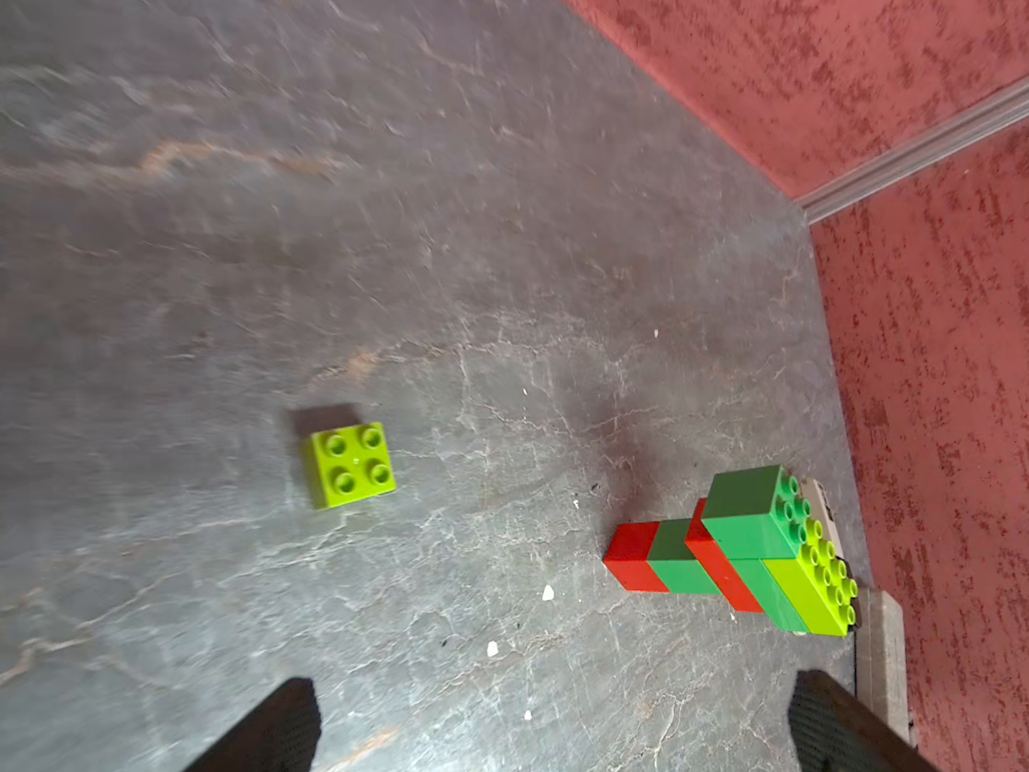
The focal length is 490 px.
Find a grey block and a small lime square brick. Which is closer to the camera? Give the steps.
Grey block: pixel (881, 646), depth: about 58.0 cm
Small lime square brick: pixel (351, 464), depth: about 21.9 cm
Comparison: 21.9 < 58.0
Closer: small lime square brick
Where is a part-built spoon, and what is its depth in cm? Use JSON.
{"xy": [736, 557], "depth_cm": 26.6}
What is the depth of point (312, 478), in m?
0.23
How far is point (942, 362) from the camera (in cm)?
68.5
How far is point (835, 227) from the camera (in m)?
0.80
